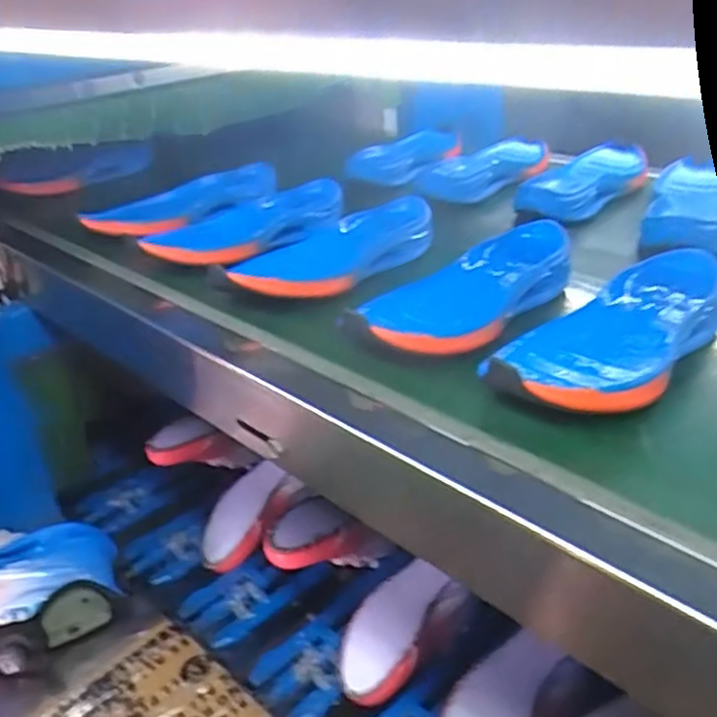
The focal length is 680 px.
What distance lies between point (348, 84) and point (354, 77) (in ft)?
0.054

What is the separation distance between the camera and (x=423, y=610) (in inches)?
29.71

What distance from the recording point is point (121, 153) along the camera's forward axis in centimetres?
100.6

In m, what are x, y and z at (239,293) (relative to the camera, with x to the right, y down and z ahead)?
(-0.112, -0.061, 0.642)

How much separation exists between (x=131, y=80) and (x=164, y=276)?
0.335m

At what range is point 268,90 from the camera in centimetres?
101.9

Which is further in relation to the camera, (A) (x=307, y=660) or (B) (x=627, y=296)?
(A) (x=307, y=660)

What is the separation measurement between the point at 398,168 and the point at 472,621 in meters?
0.576

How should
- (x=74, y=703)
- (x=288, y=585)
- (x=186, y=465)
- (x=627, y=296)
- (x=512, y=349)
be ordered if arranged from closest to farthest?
1. (x=512, y=349)
2. (x=627, y=296)
3. (x=74, y=703)
4. (x=288, y=585)
5. (x=186, y=465)

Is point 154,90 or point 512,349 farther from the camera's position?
point 154,90

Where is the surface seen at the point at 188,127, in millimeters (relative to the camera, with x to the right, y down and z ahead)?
(-248, -338, 1002)

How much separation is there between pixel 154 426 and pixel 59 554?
264mm

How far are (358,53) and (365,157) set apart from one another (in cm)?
26.3

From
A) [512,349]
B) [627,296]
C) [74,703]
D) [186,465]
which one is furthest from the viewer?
[186,465]

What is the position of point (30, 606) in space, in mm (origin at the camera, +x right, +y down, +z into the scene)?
(-358, 271, 748)

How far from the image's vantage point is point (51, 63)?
75.1 centimetres

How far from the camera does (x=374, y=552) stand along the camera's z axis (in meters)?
0.851

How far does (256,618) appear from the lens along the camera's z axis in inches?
32.82

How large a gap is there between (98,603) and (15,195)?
600mm

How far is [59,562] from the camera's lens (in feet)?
2.591

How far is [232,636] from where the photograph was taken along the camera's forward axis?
80.8 centimetres

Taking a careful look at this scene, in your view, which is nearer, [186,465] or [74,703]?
[74,703]

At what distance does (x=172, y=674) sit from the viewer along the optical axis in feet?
2.384
